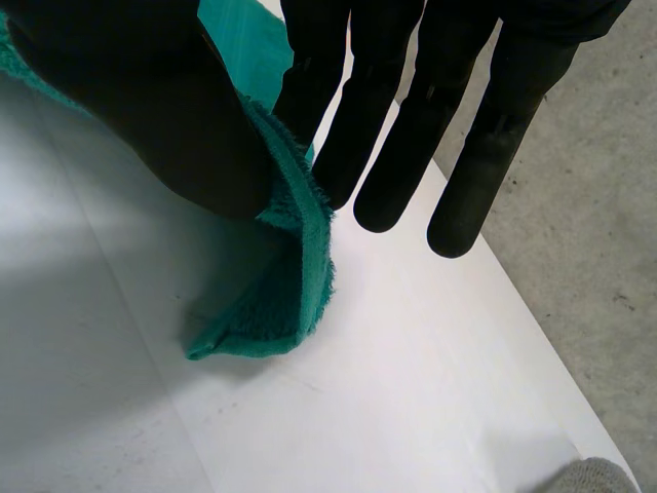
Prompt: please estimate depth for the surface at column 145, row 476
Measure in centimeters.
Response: 13.1 cm.

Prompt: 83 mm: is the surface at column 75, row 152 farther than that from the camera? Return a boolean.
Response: True

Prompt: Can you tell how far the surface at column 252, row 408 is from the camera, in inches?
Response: The depth is 6.7 in.

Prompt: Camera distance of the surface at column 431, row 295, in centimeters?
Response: 36.4 cm, roughly.

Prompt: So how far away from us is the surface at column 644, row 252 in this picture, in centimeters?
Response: Approximately 50.6 cm.

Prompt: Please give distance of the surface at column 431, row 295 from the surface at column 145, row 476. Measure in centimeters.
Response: Looks like 28.2 cm.

